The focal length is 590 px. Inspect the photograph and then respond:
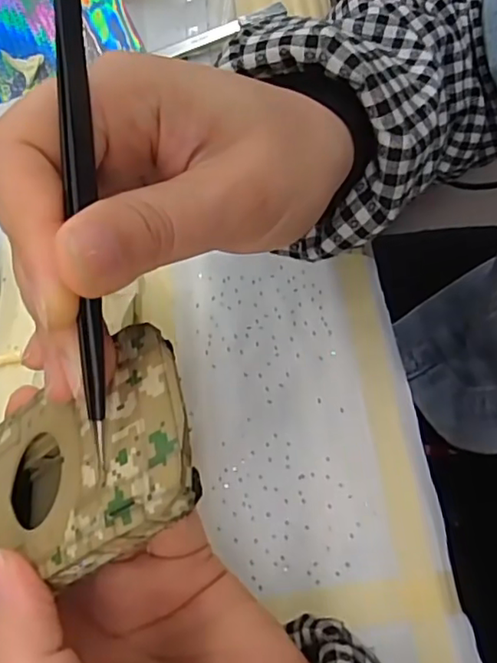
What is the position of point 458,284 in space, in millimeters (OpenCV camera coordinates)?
(172, -42, 481)

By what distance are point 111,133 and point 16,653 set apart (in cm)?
12.3

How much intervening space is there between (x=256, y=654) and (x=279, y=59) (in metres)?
0.193

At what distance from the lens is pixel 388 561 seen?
0.846 feet

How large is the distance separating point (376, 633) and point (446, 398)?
0.244m

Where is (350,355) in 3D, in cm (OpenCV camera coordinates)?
(4.9, 0.9, 29.0)

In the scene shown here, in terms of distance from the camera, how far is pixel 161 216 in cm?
13.8

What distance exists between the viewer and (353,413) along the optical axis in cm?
28.1

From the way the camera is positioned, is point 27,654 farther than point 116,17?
No

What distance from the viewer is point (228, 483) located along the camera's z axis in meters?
0.268

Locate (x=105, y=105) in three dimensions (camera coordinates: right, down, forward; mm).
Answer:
(-36, -57, 141)

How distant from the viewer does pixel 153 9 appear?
37.0cm

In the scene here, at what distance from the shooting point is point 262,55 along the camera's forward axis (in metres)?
0.202

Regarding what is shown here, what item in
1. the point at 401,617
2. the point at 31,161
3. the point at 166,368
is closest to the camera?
the point at 31,161

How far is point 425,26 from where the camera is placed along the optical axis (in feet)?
0.868

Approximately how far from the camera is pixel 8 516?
17.2 cm

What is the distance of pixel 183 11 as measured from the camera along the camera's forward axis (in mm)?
376

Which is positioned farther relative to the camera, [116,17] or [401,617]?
[116,17]

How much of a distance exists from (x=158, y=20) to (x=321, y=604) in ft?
1.131

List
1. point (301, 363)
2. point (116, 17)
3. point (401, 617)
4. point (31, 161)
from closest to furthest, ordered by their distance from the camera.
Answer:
1. point (31, 161)
2. point (401, 617)
3. point (301, 363)
4. point (116, 17)

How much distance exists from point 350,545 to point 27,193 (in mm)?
199

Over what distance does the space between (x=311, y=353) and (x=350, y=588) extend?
99 mm

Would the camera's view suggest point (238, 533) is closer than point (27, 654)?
No
